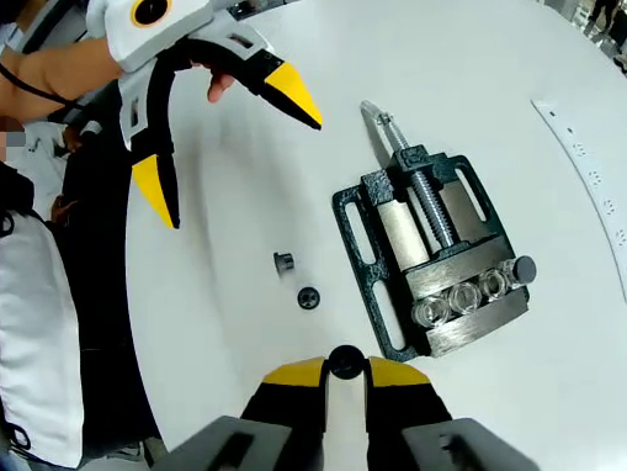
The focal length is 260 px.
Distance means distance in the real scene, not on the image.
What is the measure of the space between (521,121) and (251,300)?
1.175 ft

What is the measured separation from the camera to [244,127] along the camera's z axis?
28.5cm

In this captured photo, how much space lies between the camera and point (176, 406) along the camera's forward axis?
20.5 centimetres

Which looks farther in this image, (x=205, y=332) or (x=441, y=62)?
(x=441, y=62)

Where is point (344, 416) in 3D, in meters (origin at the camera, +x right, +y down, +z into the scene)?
(0.021, 0.148, 0.176)

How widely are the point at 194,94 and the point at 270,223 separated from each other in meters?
0.279

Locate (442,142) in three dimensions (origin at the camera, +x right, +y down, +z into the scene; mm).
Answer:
(128, -95, 227)

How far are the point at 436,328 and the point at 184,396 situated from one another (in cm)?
24.7

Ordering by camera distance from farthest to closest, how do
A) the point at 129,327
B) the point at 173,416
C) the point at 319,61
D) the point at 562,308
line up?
the point at 319,61
the point at 129,327
the point at 173,416
the point at 562,308

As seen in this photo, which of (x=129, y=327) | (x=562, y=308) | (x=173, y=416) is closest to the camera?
(x=562, y=308)

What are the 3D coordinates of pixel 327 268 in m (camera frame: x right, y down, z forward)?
(0.011, 0.027, 0.216)

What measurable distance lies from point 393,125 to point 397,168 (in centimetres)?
4.5

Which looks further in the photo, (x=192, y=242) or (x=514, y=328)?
(x=192, y=242)

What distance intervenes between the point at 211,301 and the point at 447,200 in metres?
0.227

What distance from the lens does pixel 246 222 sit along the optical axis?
0.802 ft

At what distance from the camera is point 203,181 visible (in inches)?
10.75

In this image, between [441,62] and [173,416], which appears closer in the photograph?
[173,416]

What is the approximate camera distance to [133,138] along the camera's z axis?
13.6 cm

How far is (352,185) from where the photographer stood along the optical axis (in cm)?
23.3

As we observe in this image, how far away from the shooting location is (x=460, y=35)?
0.279 meters

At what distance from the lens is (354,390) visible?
0.595ft

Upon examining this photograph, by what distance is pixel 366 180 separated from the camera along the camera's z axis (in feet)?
0.683

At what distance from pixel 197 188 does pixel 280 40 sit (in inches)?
11.19
